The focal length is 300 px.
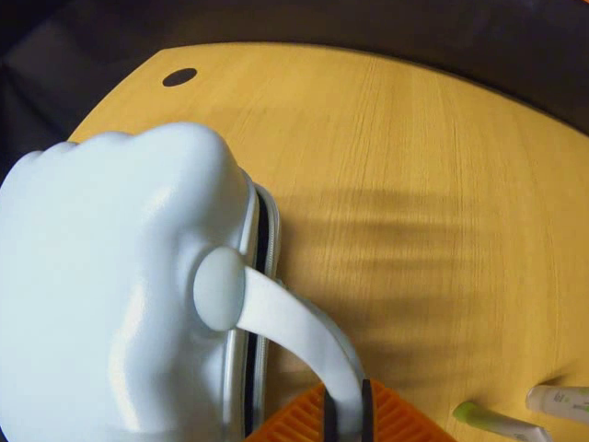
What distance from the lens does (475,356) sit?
8.15 inches

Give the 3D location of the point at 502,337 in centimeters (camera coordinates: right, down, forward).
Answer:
(20.2, 12.5, 21.4)

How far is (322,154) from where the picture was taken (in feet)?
1.009

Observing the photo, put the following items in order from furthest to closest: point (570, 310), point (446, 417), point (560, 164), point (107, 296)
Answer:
point (560, 164) > point (570, 310) > point (446, 417) > point (107, 296)

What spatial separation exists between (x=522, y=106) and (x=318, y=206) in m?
0.438

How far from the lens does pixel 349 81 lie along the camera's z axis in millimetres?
364

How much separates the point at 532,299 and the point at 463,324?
0.333 ft

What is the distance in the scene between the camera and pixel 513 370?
7.66 inches

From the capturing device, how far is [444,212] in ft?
0.910

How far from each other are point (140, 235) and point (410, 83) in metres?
0.418

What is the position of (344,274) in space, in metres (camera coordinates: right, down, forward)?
(0.043, 0.052, 0.246)

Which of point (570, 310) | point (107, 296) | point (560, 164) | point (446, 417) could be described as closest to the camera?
point (107, 296)

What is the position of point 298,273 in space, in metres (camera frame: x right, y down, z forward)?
(0.003, 0.051, 0.247)

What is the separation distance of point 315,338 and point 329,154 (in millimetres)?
241

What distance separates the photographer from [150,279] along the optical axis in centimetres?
9.8

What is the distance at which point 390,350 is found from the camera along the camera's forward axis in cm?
21.4

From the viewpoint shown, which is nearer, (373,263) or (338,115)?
(373,263)

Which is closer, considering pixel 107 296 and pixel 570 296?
pixel 107 296

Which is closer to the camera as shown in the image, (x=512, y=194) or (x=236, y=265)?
(x=236, y=265)

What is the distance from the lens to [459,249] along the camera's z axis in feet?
0.850

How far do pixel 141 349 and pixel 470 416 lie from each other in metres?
0.234

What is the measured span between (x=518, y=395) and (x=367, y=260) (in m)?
0.231

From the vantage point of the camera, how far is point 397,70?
1.251 ft
